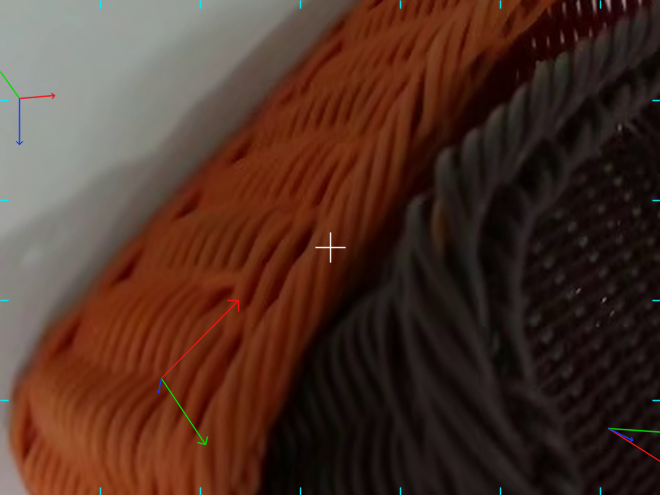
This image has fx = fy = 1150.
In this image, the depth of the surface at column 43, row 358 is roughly 279 mm.
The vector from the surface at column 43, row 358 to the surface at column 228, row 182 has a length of 62 mm.
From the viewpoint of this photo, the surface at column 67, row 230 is 288 mm away.
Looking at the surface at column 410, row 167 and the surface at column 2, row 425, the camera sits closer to the surface at column 410, row 167.
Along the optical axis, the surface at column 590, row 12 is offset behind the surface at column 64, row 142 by 133 mm.
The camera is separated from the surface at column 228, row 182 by 294 mm.
